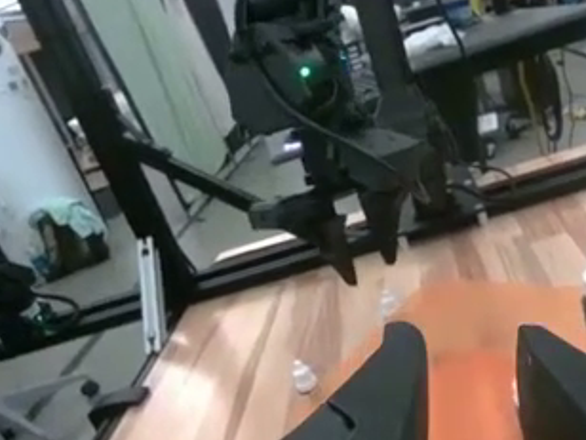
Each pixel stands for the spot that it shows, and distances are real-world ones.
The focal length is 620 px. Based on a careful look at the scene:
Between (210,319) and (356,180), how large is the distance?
1.180ft

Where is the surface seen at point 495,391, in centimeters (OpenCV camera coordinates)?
(15.7, 13.4, 45.8)

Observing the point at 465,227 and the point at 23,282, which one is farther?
the point at 23,282

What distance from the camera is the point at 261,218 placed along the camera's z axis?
50.9 centimetres

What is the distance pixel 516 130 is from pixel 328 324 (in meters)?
2.713

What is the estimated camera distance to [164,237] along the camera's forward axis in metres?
0.846

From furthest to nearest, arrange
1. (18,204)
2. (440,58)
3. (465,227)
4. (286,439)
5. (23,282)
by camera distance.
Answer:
1. (18,204)
2. (440,58)
3. (23,282)
4. (465,227)
5. (286,439)

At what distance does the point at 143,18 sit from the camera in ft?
14.925

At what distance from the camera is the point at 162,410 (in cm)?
63.5

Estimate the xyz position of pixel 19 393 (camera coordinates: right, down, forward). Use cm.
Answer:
(-108.7, 70.9, 273.1)

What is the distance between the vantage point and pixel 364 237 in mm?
812

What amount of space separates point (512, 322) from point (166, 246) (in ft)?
1.653

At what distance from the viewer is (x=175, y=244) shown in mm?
858

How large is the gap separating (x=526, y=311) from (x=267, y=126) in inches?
9.67

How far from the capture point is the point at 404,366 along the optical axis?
86mm

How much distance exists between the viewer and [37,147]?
13.576 ft

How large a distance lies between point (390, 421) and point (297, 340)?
0.606 meters

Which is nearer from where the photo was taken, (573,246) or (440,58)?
(573,246)

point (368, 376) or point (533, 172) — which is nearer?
point (368, 376)

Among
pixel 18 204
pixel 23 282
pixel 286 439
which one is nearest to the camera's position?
pixel 286 439

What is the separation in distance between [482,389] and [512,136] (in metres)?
2.805

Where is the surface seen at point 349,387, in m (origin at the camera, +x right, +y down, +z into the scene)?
(0.008, 0.022, 0.080)

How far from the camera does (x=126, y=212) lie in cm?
83.3
